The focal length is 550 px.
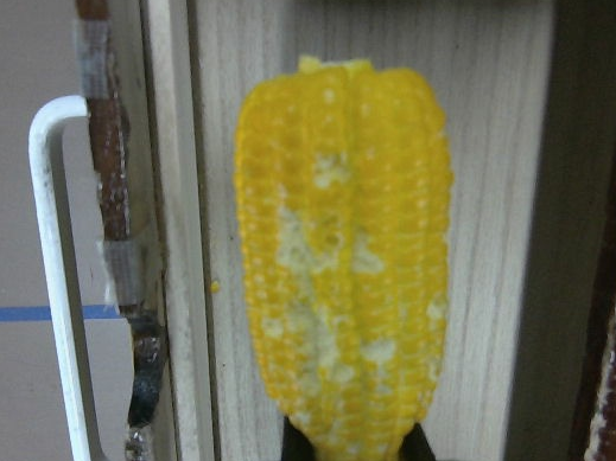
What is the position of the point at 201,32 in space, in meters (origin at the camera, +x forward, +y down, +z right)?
(0.225, -0.080, -0.043)

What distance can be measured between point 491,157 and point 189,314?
148 millimetres

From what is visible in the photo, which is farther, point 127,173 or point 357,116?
point 127,173

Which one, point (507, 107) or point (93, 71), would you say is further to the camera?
point (507, 107)

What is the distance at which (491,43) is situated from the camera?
23.3 centimetres

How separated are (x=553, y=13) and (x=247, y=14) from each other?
12.7cm

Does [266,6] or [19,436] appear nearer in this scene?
[266,6]

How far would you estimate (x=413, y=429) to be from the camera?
0.434 ft

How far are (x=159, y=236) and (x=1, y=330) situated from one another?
22.6 centimetres

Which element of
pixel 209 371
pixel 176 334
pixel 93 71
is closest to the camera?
pixel 93 71

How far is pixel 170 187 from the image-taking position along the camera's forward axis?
19.8cm

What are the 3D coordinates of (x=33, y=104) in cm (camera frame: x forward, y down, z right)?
(32.7, -7.5, -16.3)

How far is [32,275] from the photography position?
1.158ft

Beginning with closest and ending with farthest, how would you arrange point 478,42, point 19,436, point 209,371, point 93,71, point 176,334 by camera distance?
point 93,71, point 176,334, point 478,42, point 209,371, point 19,436

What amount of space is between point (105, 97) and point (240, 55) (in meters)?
0.09

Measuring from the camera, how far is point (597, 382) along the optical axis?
179 mm

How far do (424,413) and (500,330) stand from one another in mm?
151

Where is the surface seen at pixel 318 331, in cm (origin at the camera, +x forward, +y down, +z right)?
(12.1, 2.2, 0.2)

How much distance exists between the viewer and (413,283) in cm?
12.3

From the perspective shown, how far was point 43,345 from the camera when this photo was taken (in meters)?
0.37

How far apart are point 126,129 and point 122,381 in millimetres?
265

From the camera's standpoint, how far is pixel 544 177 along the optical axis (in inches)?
9.80

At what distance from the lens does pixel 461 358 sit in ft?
0.90
